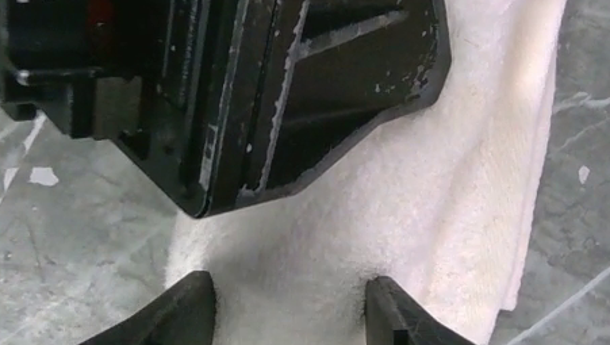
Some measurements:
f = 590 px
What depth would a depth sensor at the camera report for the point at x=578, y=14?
194mm.
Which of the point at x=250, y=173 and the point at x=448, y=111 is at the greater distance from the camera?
The point at x=448, y=111.
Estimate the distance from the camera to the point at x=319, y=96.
107mm.
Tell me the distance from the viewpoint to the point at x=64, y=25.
75mm.
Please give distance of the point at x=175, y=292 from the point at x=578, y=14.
156mm.
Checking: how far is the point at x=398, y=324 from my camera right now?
103mm.
